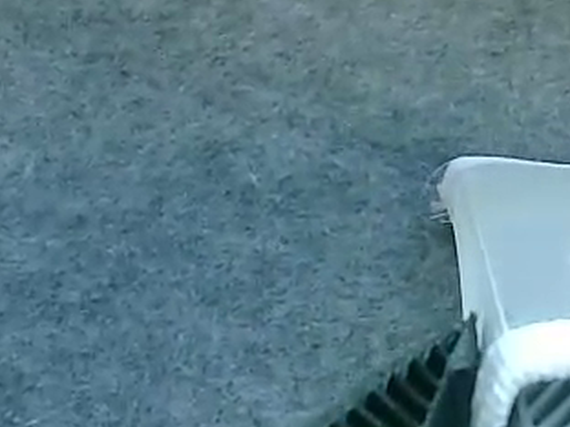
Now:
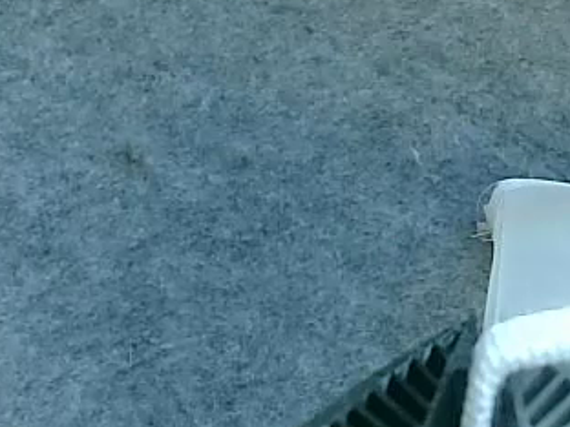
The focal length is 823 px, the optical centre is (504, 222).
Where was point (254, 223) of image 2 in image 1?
[101, 280]
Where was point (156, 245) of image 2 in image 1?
[2, 323]
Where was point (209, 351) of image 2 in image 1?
[76, 418]
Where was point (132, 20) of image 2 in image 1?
out of view
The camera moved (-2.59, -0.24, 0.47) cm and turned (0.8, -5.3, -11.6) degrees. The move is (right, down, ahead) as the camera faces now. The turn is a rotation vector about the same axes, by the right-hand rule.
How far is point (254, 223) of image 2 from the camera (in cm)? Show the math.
In image 1: (101, 280)
Lens distortion: small
With the camera's turn undone = (101, 280) rotated by (-0.8, 5.3, 11.6) degrees = (187, 217)
Disparity in x = 187 − 254 = -67 px
Pixels from centre = 187 − 504 = -317 px
Depth = (focal length × move right − pixels from centre × move ahead) ÷ disparity = (823 × (-2.59) − (-317) × 0.47) ÷ (-67) = (-2131.57 − (-148.99)) ÷ (-67) = -1982.58 ÷ (-67) = 29.6 cm
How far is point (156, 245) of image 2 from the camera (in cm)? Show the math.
In image 1: (2, 323)
Lens distortion: small
With the camera's turn undone = (2, 323) rotated by (-0.8, 5.3, 11.6) degrees = (90, 239)
Disparity in x = 90 − 156 = -66 px
Pixels from centre = 90 − 504 = -414 px
Depth = (focal length × move right − pixels from centre × move ahead) ÷ disparity = (823 × (-2.59) − (-414) × 0.47) ÷ (-66) = (-2131.57 − (-194.58)) ÷ (-66) = -1936.99 ÷ (-66) = 29.3 cm
